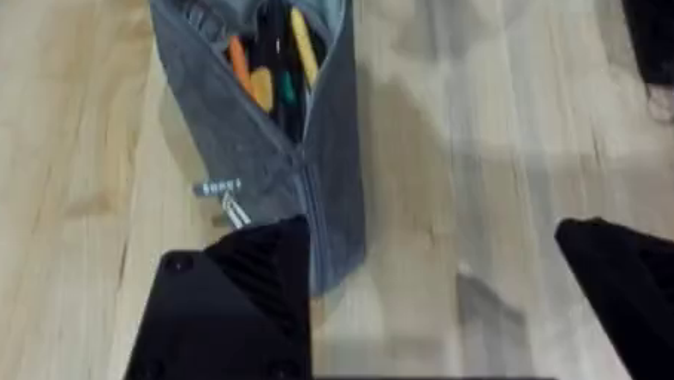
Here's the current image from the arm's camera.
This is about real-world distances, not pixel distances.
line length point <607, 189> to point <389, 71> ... 18 centimetres
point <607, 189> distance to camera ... 39 centimetres
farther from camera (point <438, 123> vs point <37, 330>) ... point <438, 123>
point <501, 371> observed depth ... 34 centimetres
